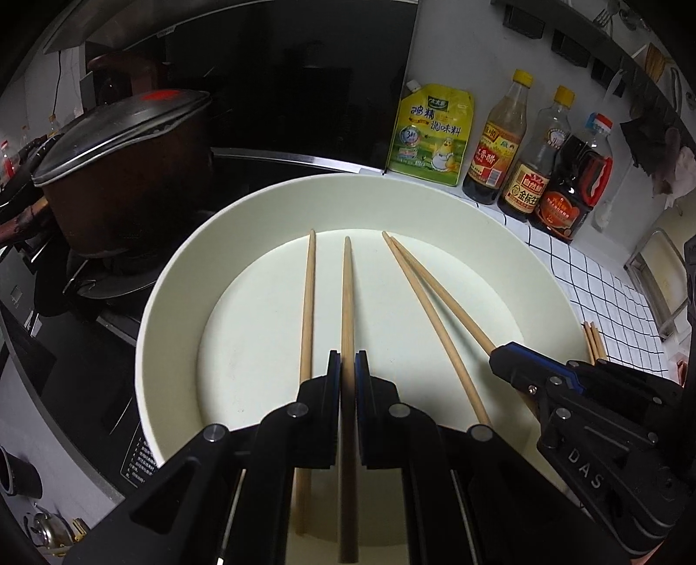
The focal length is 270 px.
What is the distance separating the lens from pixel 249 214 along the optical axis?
19.1 centimetres

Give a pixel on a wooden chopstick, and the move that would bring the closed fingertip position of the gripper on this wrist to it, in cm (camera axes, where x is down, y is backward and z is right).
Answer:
(346, 282), offset (-4.2, -7.9, 0.0)

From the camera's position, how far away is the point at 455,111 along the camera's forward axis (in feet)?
1.12

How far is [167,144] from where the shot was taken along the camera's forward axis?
138mm

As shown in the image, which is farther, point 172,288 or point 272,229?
point 272,229

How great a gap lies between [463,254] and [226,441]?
0.814 ft

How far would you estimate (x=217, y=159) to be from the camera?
413 mm

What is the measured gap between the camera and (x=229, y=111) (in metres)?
0.36

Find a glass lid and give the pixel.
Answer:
(116,129)

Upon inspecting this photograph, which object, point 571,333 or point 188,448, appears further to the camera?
point 571,333

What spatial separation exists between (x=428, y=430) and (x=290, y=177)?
1.310 feet

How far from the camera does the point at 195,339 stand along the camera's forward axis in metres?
0.16

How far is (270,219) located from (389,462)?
0.644ft

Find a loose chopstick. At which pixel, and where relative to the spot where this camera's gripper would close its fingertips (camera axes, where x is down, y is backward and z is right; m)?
(308, 304), offset (-0.026, -0.064, -0.028)

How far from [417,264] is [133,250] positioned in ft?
0.82

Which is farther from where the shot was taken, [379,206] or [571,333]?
[379,206]

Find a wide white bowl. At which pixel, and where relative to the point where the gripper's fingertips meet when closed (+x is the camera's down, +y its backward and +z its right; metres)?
(174,282), offset (-0.040, -0.007, -0.105)

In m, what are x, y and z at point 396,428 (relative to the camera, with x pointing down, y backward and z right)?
(0.042, -0.073, 0.015)

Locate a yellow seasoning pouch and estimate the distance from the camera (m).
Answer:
[431,130], 0.368 m

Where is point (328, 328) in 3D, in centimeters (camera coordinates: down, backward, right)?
(2.6, -18.7, -1.3)

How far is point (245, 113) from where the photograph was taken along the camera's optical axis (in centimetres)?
36.1

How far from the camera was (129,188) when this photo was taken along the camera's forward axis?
0.13 meters

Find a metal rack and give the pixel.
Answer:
(661, 282)
